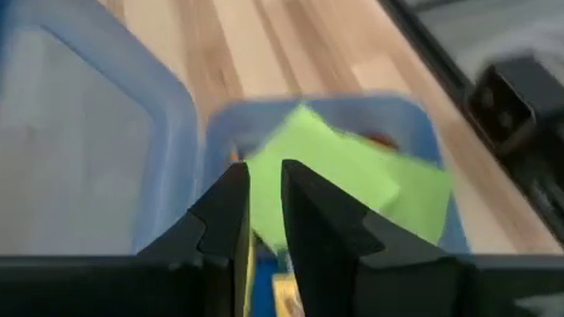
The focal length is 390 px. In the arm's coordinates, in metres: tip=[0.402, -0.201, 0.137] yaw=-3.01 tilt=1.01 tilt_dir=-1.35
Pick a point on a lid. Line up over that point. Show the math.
Lid: pixel (42, 167)
Spot straight below the gripper: (280, 292)
Gap right in the image ~ -0.169 m
Gap up in the image ~ 0.092 m
Image right, in the arm's axes = (cos(yaw), sin(yaw)) = (cos(-3.01), sin(-3.01)) = (-0.991, -0.131)
Image up, in the arm's axes = (-sin(yaw), cos(yaw)) = (0.131, -0.991)
Move = gap right * image right + gap up * image up = -0.169 * (-0.991, -0.131) + 0.092 * (0.131, -0.991) = (0.180, -0.069) m
Goal = tip + move = (0.402, -0.201) + (0.180, -0.069) = (0.582, -0.270) m
Distance to move = sqrt(0.180**2 + (-0.069)**2) = 0.193 m
Lined up before the move (within 0.02 m)? 0.193 >= 0.02, so no
